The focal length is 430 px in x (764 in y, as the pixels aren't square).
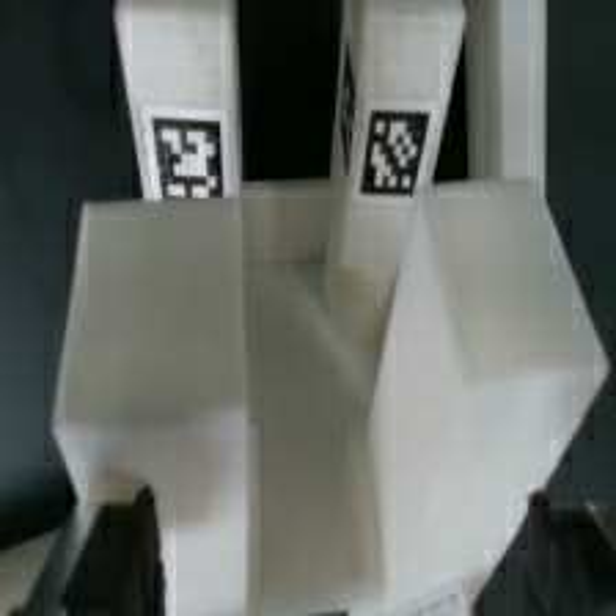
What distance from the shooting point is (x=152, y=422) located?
0.272 feet

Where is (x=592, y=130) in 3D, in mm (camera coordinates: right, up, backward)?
(146, 51, -227)

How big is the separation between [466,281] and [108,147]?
157mm

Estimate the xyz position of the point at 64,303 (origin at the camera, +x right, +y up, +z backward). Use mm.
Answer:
(-110, 0, -194)

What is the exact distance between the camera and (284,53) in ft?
0.63

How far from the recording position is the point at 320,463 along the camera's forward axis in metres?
0.16

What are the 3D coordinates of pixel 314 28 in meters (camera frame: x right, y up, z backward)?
(0.001, 0.069, -0.193)

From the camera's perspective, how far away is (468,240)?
0.316 feet

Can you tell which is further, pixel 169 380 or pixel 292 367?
pixel 292 367

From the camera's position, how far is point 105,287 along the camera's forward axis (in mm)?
92

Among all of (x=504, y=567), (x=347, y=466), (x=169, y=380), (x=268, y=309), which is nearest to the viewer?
(x=169, y=380)

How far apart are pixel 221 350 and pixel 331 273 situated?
8.7 centimetres

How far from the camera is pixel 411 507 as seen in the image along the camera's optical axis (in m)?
0.12

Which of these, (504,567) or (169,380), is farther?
(504,567)

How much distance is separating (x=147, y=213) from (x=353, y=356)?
3.75 inches

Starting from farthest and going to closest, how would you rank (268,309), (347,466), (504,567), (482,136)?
(504,567)
(482,136)
(268,309)
(347,466)

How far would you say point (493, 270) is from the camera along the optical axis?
94mm

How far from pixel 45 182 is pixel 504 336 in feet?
0.60

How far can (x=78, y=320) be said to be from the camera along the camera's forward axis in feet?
0.29

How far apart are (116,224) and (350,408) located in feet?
0.31

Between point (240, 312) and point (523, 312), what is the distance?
2.33 inches

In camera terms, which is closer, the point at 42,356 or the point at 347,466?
the point at 347,466

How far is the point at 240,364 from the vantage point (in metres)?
0.09
